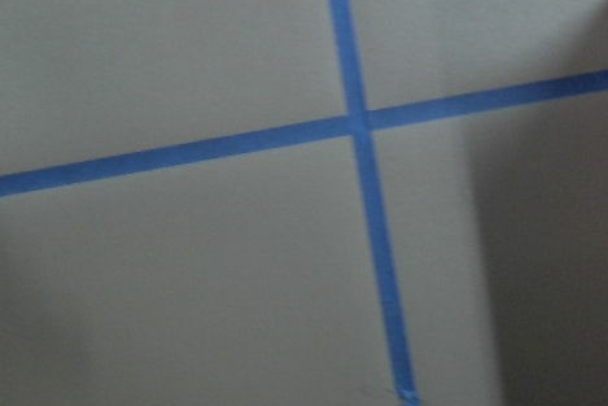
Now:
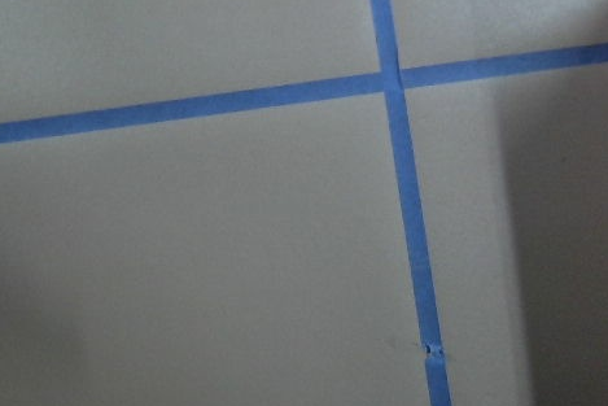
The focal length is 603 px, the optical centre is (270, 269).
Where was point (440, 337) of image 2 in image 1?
[413, 383]
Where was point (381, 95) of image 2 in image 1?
[349, 138]
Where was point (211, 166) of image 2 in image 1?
[178, 216]
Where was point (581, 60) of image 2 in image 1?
[553, 94]
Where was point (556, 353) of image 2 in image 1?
[532, 394]
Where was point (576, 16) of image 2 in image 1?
[547, 48]
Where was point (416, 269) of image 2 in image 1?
[388, 313]
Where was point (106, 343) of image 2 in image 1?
[79, 397]
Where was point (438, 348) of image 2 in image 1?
[412, 394]
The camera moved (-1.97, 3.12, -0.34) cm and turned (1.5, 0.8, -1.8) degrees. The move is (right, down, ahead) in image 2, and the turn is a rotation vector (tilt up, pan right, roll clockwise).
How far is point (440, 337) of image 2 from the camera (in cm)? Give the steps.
Match in image 1: (413, 383)
Lens distortion: small
Corrected for the turn = (413, 383) rotated by (-1.5, -0.8, 1.8) degrees = (401, 403)
Disparity in y = 403 - 337 = 66 px
Pixels from centre = 403 - 269 = 134 px
Depth = (focal length * move down - pixels from centre * move ahead) / disparity = (603 * 3.12 - 134 * (-0.34)) / 66 = (1881.36 - (-45.56)) / 66 = 1926.92 / 66 = 29.2 cm
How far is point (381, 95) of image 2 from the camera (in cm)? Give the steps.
Match in image 1: (349, 138)
Lens distortion: small
Corrected for the turn = (349, 138) rotated by (-1.5, -0.8, 1.8) degrees = (344, 157)
Disparity in y = 157 - 95 = 62 px
Pixels from centre = 157 - 269 = -112 px
Depth = (focal length * move down - pixels from centre * move ahead) / disparity = (603 * 3.12 - (-112) * (-0.34)) / 62 = (1881.36 - 38.08) / 62 = 1843.28 / 62 = 29.7 cm
